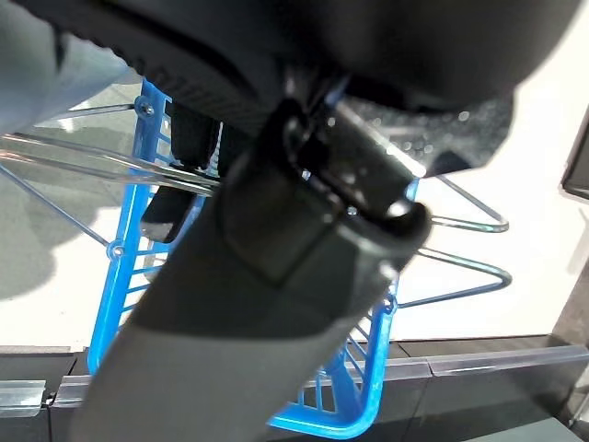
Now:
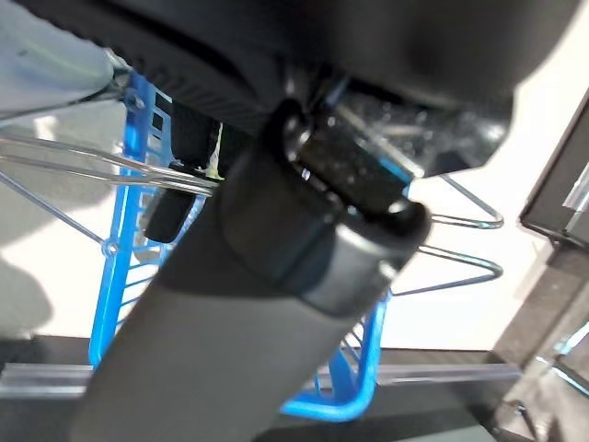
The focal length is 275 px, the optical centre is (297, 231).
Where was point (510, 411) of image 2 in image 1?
[584, 399]
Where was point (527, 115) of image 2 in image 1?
[551, 72]
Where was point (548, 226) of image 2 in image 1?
out of view
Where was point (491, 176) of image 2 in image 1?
[523, 141]
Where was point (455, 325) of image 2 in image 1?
[506, 309]
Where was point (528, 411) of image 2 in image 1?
out of view
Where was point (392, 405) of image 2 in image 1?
[450, 400]
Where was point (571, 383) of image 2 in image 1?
out of view
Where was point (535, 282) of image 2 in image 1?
out of view
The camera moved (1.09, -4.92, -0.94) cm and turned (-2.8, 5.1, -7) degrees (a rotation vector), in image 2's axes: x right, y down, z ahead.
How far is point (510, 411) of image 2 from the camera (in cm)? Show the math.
Match in image 1: (584, 399)
Lens distortion: too large to triangulate
Depth by eye ≈ 115.2 cm
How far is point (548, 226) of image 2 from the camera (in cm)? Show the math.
Match in image 1: out of view, so can't triangulate
Depth by eye ≈ 80.6 cm
